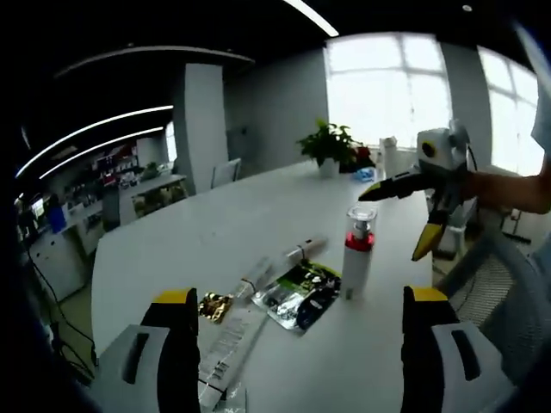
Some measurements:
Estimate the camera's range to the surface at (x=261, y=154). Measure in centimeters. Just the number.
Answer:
302.8
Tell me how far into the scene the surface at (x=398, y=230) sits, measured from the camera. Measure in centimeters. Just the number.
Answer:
47.4
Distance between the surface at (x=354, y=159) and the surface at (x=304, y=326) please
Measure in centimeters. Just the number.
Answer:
103.9
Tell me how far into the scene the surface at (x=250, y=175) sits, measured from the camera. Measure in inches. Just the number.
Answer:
131.2
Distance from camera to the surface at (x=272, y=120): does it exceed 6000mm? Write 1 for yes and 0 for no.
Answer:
0
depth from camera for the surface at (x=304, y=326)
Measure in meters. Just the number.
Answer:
0.238
